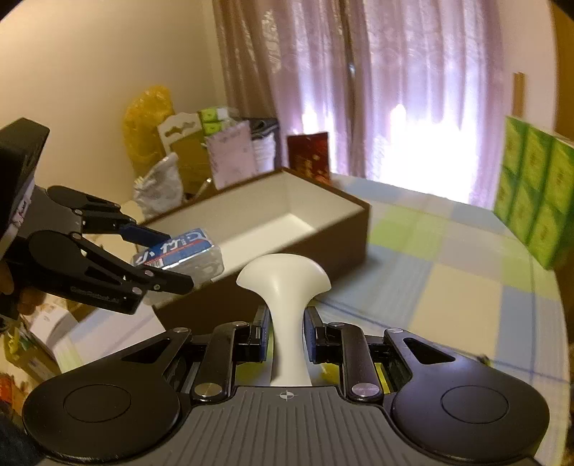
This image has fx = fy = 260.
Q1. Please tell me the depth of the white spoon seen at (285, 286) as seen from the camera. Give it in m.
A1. 0.147

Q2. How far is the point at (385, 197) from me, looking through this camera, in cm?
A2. 65.4

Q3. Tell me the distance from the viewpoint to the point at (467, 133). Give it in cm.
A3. 108.9

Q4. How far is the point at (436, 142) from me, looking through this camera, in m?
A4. 1.241

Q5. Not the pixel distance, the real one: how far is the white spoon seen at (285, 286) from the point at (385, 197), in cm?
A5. 59.0

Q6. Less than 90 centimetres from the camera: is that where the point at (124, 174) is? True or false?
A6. False.

